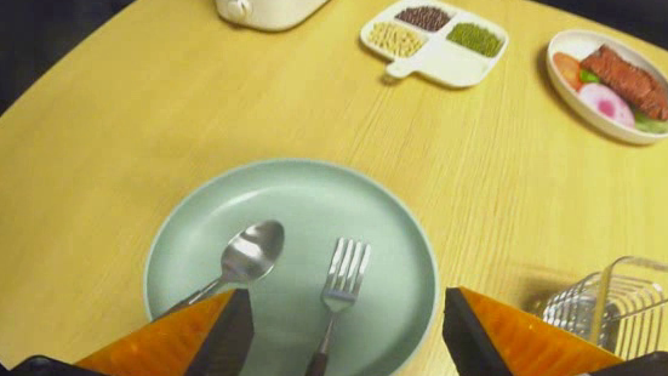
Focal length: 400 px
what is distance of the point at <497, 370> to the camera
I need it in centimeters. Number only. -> 8.9
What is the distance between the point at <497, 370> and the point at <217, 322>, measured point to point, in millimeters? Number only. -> 89
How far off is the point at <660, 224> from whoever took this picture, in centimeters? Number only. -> 28.7
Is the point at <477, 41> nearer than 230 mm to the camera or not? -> No
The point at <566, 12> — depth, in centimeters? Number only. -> 54.2
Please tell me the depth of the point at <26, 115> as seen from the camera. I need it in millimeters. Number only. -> 375
